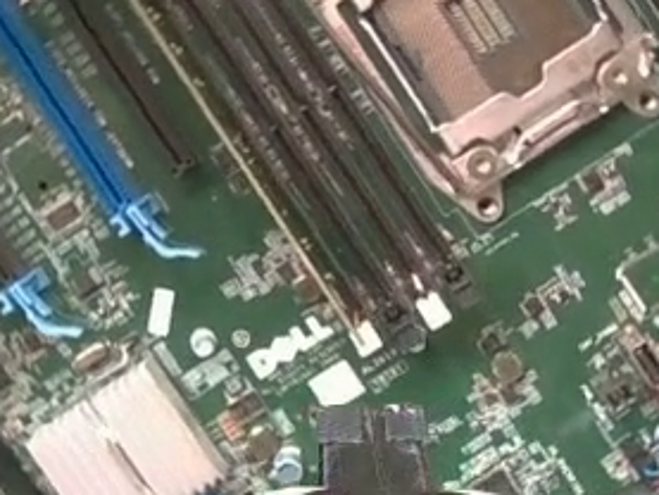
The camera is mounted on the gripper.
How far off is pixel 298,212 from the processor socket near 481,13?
0.079 metres
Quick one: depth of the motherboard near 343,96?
0.268 metres
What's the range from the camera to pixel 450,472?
0.292 metres
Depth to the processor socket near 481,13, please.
0.266 metres
